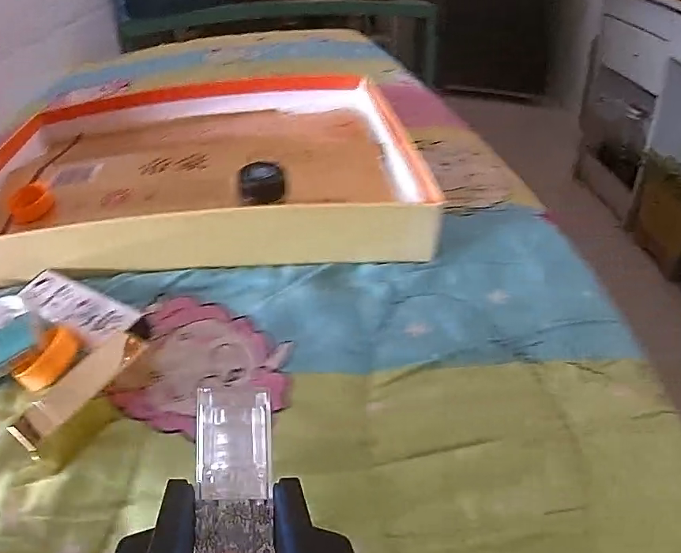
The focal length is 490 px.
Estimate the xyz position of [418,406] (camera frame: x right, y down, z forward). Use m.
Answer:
(0.030, 0.047, 0.175)

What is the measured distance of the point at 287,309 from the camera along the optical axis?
21.1cm

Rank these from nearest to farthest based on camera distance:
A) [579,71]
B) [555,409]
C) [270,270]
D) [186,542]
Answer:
[186,542], [555,409], [270,270], [579,71]

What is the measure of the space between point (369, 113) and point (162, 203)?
0.19 m

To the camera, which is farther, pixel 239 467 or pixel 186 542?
pixel 239 467

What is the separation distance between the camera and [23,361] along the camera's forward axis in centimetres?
16.7

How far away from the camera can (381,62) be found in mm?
584

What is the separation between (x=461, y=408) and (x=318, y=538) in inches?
3.96

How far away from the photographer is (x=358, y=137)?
1.156 feet

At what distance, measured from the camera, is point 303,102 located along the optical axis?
402 millimetres

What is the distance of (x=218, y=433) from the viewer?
115 mm

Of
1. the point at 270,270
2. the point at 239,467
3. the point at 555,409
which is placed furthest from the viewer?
the point at 270,270

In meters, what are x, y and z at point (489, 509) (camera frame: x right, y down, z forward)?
(0.053, 0.073, 0.142)

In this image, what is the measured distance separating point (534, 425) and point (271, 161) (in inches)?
9.00

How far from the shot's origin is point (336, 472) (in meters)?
0.15

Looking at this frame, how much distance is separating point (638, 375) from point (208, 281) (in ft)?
0.68

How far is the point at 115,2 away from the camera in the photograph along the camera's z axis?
100.8 centimetres

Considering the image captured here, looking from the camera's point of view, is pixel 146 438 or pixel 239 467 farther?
pixel 146 438

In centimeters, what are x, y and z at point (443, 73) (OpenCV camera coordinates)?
(51.3, -95.5, 210.8)

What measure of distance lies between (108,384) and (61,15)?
0.84 meters

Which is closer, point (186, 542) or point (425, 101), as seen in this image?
point (186, 542)

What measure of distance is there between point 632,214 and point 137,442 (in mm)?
1499

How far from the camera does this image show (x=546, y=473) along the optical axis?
15.4 centimetres
